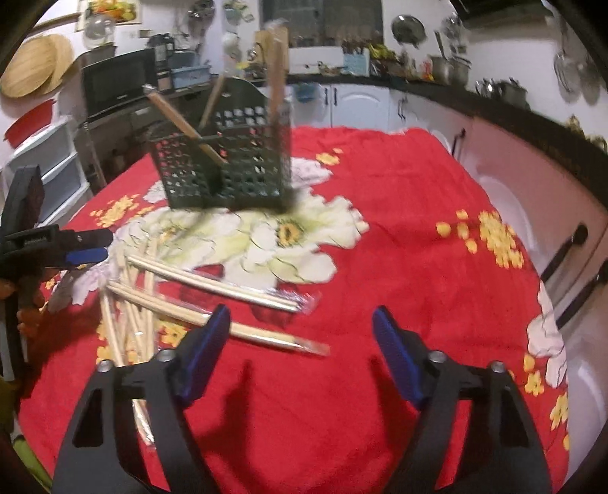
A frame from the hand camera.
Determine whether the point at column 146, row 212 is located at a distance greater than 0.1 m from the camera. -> yes
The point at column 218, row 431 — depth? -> 0.102 m
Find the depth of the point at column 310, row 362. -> 0.138 m
